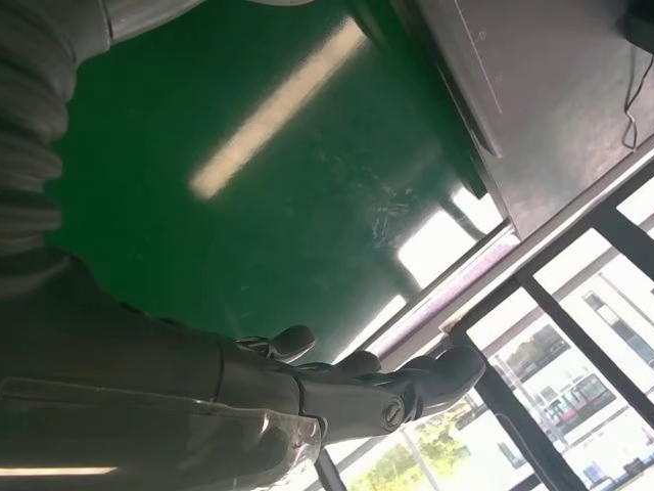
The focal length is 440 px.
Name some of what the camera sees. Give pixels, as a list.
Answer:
- belt (269, 184)

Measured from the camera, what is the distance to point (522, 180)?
521 mm

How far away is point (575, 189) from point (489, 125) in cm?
33.9

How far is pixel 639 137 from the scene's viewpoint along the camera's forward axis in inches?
23.35

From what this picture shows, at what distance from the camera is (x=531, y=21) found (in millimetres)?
306

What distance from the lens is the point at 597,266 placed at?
2127 millimetres

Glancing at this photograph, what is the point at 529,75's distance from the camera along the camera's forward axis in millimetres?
345

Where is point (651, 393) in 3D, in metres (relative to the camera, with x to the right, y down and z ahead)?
(1.542, 0.702, 1.944)

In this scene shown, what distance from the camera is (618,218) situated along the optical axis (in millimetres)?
2066

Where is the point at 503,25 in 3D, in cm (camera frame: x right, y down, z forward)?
(12.2, -15.2, 29.5)

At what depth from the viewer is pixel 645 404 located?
76.17 inches

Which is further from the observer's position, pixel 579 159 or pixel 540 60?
pixel 579 159

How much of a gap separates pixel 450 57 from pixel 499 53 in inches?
1.70

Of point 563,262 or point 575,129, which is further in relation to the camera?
point 563,262

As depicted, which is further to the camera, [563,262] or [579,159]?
[563,262]

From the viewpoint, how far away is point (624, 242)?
6.689ft

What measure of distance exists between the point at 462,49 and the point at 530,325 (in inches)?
88.48

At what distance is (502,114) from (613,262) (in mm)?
2162
